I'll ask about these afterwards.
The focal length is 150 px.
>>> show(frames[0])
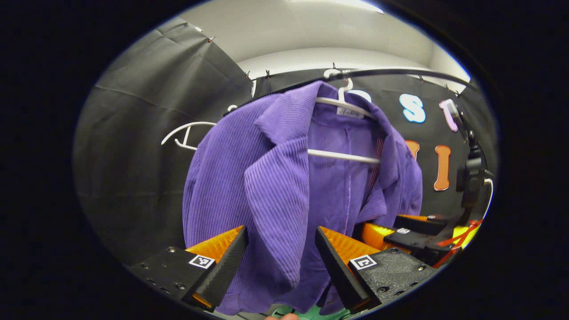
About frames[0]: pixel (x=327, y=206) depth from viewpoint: 7 in.
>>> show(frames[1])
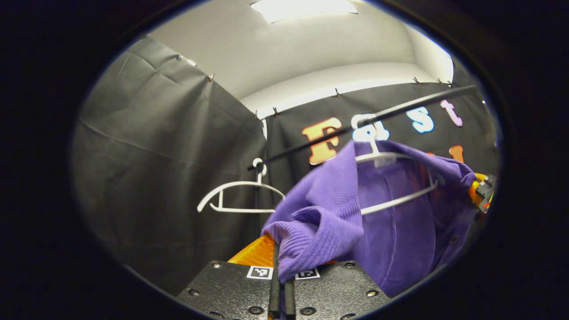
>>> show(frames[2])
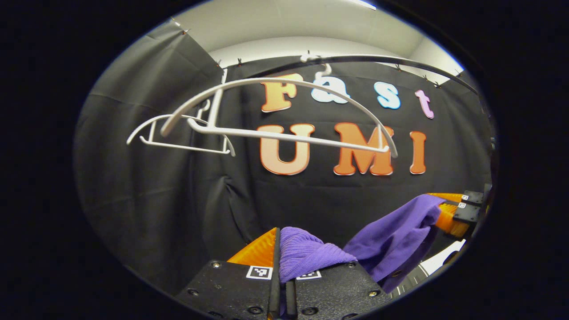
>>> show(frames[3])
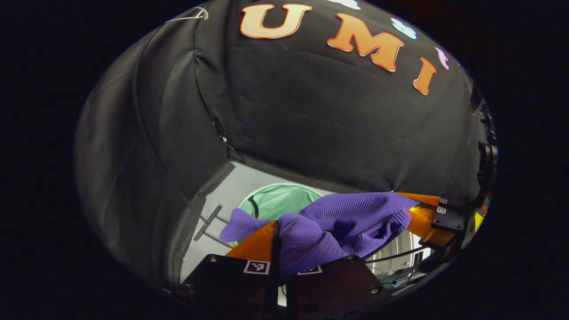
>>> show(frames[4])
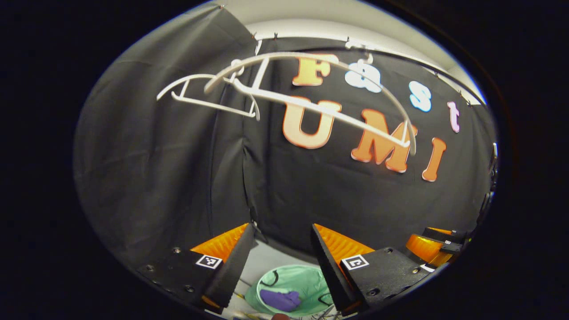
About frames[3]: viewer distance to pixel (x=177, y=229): 21 in.
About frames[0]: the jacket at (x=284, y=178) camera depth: 5 in.
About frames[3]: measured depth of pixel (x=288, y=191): 19 in.
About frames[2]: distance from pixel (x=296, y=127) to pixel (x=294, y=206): 20 in.
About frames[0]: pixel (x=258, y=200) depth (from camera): 5 in.
